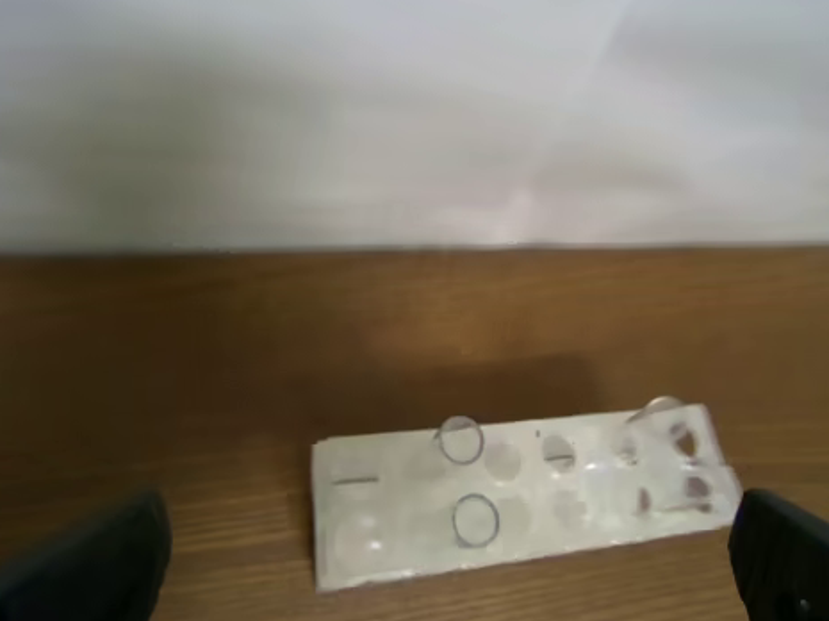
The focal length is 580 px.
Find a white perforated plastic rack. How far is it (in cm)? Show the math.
Location: (464, 496)
Endpoints: (511, 423), (531, 557)
Size in pixels = sqrt((531 - 511)^2 + (557 - 423)^2) = 135 px
Real size ≈ 5.2 cm
Distance from the camera = focal length * real size / size in pixels = 580 * 5.2 / 135 = 22.3 cm
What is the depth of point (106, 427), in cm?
28.7
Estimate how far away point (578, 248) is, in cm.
40.2
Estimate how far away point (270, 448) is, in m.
0.300
